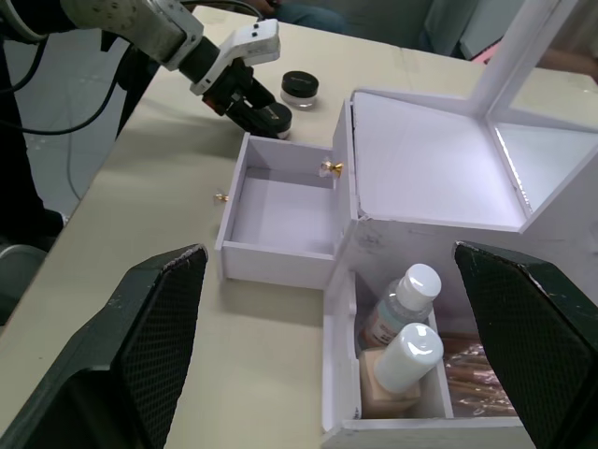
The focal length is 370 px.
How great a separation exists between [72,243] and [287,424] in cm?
23.6

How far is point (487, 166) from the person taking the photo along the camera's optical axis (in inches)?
11.47

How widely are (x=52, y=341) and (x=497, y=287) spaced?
0.296m

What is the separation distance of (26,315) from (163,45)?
27.9 cm

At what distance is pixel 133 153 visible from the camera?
403 mm

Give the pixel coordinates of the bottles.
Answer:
(401, 327)

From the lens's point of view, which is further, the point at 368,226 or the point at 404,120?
the point at 404,120

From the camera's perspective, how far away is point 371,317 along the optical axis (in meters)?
0.266

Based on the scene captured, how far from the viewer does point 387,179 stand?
0.264m

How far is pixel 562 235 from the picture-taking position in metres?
0.243

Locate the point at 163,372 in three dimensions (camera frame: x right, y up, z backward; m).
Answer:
(-0.026, -0.029, -0.070)

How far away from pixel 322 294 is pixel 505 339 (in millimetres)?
248

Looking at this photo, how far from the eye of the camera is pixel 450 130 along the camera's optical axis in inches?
12.49

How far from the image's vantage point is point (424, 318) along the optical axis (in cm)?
23.2

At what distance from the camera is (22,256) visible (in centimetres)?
43.1

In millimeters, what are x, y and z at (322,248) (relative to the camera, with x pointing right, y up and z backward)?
(23, -24, -354)

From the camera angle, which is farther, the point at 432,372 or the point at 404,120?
the point at 404,120

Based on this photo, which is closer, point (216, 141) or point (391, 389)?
point (391, 389)
